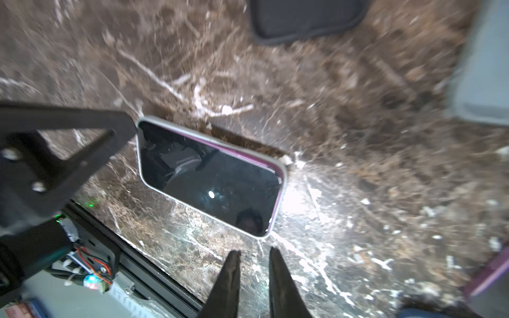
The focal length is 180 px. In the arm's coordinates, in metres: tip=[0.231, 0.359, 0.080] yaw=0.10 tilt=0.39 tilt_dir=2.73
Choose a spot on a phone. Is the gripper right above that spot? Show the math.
Phone: pixel (209, 179)
Spot straight below the gripper: (276, 202)
Error right in the image ≈ -0.062 m
Error up in the image ≈ 0.012 m
Image right, in the arm's axes = (cos(yaw), sin(yaw)) = (cos(0.10), sin(0.10)) = (0.995, 0.100)
Image up, in the arm's axes = (-sin(yaw), cos(yaw)) = (-0.100, 0.995)
Move = error right · image right + error up · image up = -0.062 · (0.995, 0.100) + 0.012 · (-0.100, 0.995) = (-0.063, 0.006) m
Target = tip + move = (0.231, 0.359) + (-0.063, 0.006) = (0.168, 0.365) m
Length of the move = √((-0.063)² + 0.006²) = 0.063 m
Lined up (within 0.02 m)? 0.063 ≥ 0.02, so no
